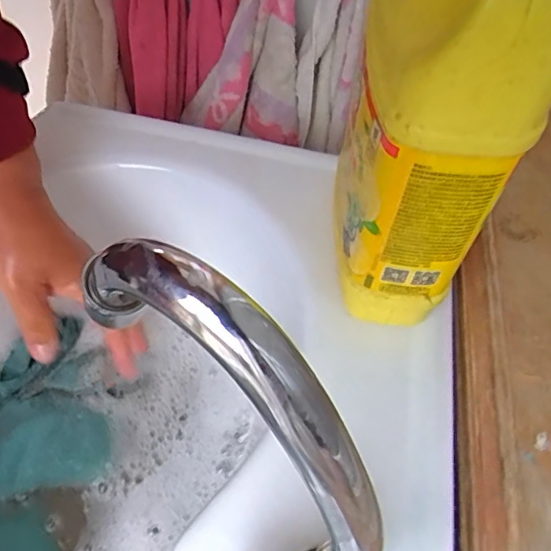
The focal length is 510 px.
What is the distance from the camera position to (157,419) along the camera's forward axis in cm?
40.6

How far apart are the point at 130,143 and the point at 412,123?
284 millimetres

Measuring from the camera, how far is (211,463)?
390 mm

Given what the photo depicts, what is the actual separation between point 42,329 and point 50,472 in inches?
4.01

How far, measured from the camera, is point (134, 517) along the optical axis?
364 mm

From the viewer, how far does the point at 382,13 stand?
235 mm

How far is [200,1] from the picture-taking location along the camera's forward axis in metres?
0.46

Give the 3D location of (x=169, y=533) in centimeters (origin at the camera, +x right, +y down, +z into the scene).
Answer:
(-7.3, 17.6, 35.9)

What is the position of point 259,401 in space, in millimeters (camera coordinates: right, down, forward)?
(-4, 29, 120)

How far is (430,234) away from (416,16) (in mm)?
98

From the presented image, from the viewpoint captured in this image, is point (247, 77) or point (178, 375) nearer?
point (178, 375)

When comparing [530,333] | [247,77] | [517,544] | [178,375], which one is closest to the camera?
[517,544]

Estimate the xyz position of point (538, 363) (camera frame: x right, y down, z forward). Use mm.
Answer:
(133, 44, 283)

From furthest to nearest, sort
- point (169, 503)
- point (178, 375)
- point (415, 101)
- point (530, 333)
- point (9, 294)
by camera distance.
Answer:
point (178, 375) → point (169, 503) → point (9, 294) → point (530, 333) → point (415, 101)

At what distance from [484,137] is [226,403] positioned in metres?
0.29

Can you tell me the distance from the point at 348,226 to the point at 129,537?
0.26m

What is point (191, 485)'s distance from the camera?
0.38 m

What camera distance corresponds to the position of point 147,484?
0.38m

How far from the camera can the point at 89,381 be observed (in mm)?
402

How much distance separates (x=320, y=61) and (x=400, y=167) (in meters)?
0.29

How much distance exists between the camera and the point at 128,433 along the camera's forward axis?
392 mm

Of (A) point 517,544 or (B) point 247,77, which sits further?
(B) point 247,77

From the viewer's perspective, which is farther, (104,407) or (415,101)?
(104,407)
